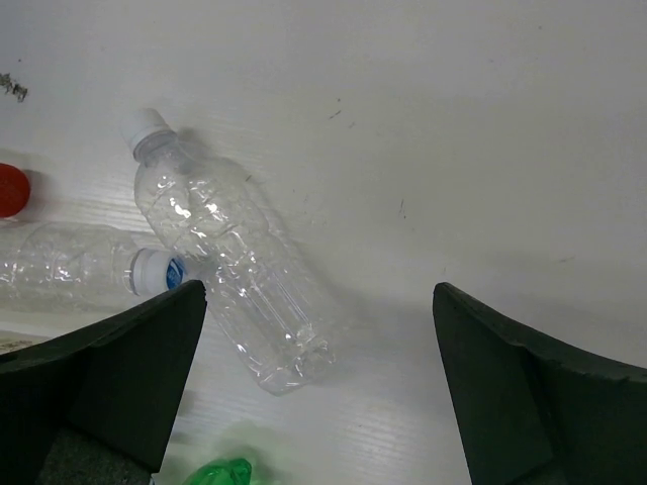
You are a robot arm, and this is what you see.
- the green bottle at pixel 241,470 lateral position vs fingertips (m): 0.06 left
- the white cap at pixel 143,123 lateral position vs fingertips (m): 0.12 left
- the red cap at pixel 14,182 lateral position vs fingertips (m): 0.23 left
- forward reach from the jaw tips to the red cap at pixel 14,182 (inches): 5
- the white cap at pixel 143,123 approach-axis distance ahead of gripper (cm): 15
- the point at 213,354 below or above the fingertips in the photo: below
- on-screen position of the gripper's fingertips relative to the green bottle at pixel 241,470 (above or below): above
